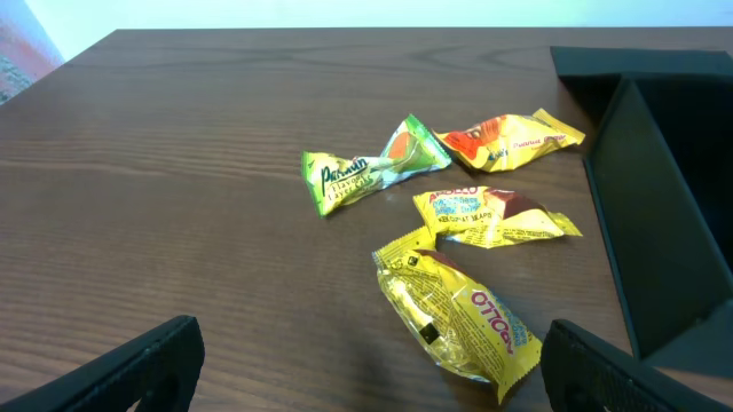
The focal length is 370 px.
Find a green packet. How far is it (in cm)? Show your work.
Position in the image: (341, 179)
Opposite edges: (308, 186), (432, 136)
Span in the image = √((432 − 308)² + (186 − 136)²) = 134 px
Real span ≈ 11.3 cm
Depth = focal length × real span ÷ span in the image = 370 × 11.3 ÷ 134 = 31.2 cm
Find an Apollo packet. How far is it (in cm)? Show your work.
Position in the image: (485, 216)
Opposite edges: (494, 188), (500, 245)
Span in the image = √((500 − 494)² + (245 − 188)²) = 57 px
Real span ≈ 4.2 cm
Depth = focal length × real span ÷ span in the image = 370 × 4.2 ÷ 57 = 27.3 cm
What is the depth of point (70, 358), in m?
0.234
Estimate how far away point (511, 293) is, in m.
0.246
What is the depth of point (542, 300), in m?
0.241
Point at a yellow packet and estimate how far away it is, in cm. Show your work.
Position in the image: (477, 339)
Opposite edges: (384, 247), (517, 380)
Span in the image = √((517 − 384)² + (380 − 247)²) = 188 px
Real span ≈ 10.4 cm
Depth = focal length × real span ÷ span in the image = 370 × 10.4 ÷ 188 = 20.5 cm
